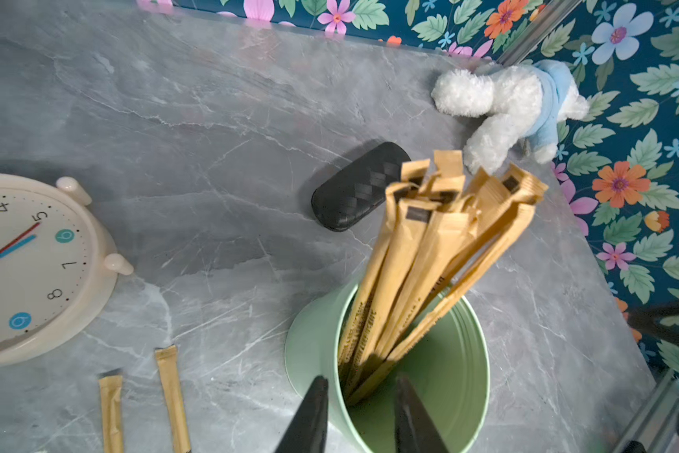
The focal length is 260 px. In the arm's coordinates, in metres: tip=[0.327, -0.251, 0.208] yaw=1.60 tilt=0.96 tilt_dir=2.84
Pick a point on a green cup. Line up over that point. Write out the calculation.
Green cup: at (447, 369)
Going straight down, the gripper lands at: (285, 372)
Error right in the image: about 0.092 m
Error up in the image: about 0.002 m
Image right, in the arm's axes = (cos(yaw), sin(yaw)) = (cos(1.60), sin(1.60)) = (-0.029, 1.000)
Image up, in the arm's axes = (-sin(yaw), cos(yaw)) = (-1.000, -0.029)
Move = error right * image right + error up * image up = 0.092 * (-0.029, 1.000) + 0.002 * (-1.000, -0.029) = (-0.005, 0.092) m
New position = tip + move = (0.327, -0.251) + (-0.005, 0.092) = (0.322, -0.159) m
Distance to move = sqrt((-0.005)^2 + 0.092^2) = 0.092 m
Lined up before moving (within 0.02 m)? 0.092 >= 0.02, so no
